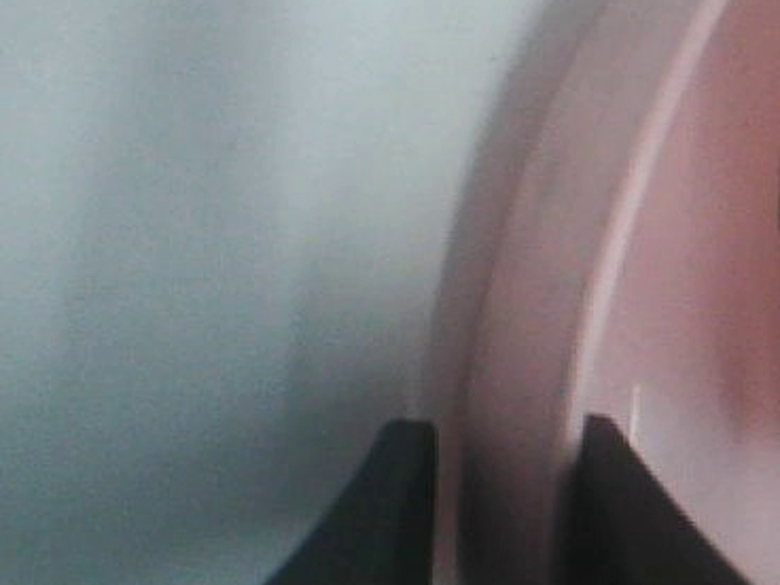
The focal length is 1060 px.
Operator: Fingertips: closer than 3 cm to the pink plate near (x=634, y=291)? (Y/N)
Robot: N
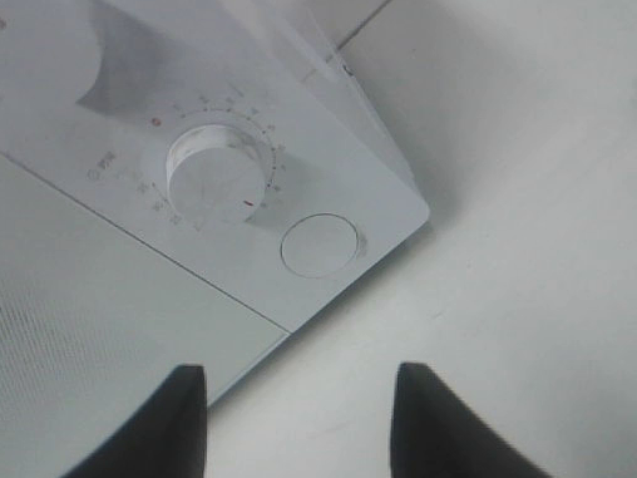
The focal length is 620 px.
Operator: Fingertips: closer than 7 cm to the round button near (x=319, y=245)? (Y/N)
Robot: N
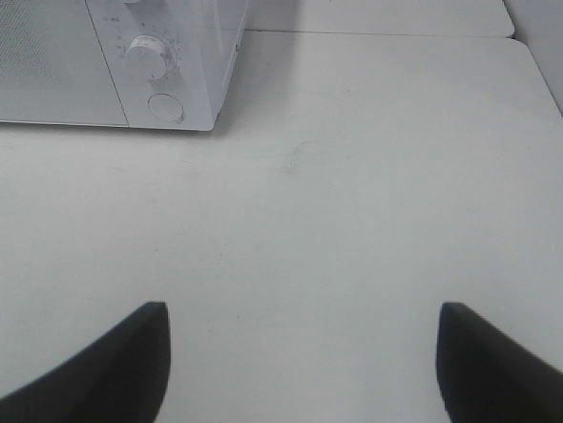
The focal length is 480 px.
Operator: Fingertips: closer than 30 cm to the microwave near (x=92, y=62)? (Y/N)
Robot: N
